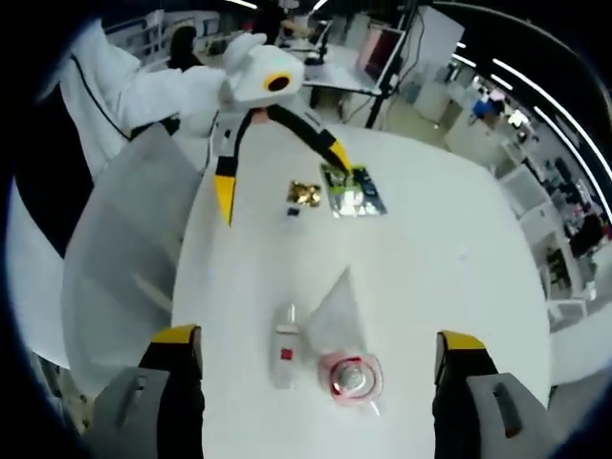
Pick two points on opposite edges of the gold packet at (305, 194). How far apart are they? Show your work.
Real size ≈ 6.4 cm
Opposite edges: (289, 191), (320, 197)
Apparent size = √((320 − 289)² + (197 − 191)²) = 32 px
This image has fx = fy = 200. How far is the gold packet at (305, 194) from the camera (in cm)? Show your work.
Distance from the camera = focal length × real size / apparent size = 200 × 6.4 / 32 = 40.0 cm
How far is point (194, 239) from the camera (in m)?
0.315
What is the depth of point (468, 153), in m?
1.960
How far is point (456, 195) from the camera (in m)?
0.525
